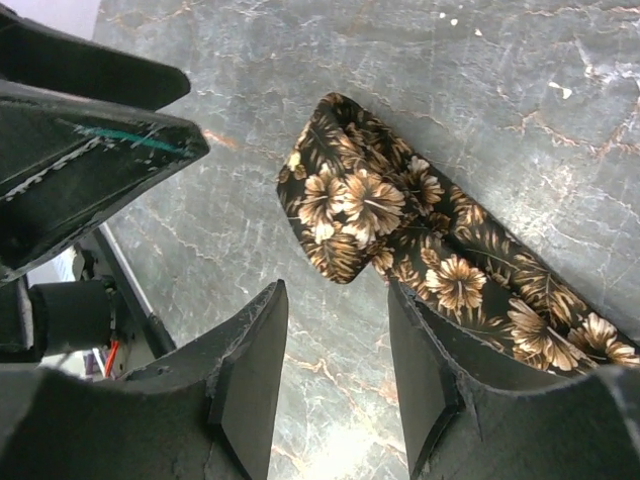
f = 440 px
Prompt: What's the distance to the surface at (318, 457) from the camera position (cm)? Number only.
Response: 24.6

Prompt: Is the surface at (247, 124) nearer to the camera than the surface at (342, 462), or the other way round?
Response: surface at (342, 462)

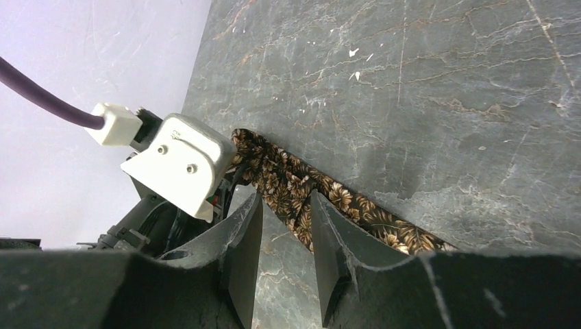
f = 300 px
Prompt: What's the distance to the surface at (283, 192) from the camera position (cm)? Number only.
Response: 29.2

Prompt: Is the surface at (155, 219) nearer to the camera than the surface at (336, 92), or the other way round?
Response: surface at (155, 219)

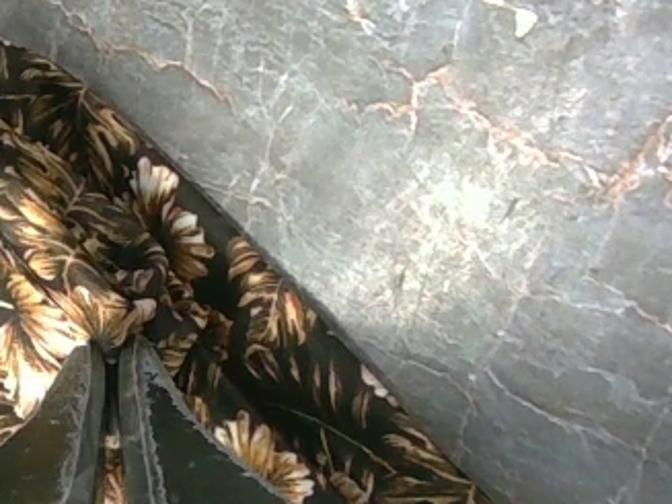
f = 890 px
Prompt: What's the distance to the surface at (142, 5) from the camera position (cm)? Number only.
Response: 16.0

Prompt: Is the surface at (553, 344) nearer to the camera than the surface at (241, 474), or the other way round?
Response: surface at (241, 474)

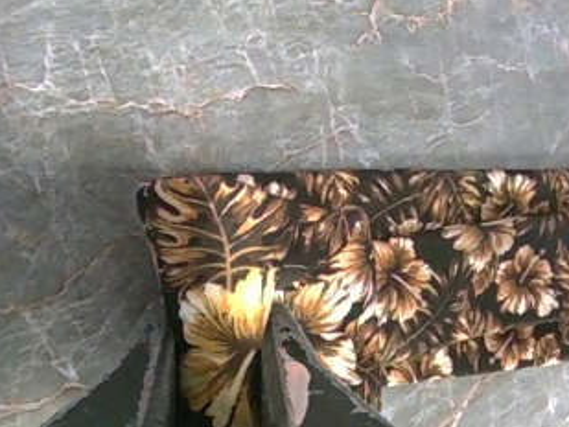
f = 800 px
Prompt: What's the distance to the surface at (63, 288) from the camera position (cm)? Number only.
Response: 15.7

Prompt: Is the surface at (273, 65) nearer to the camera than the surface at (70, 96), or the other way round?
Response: surface at (70, 96)

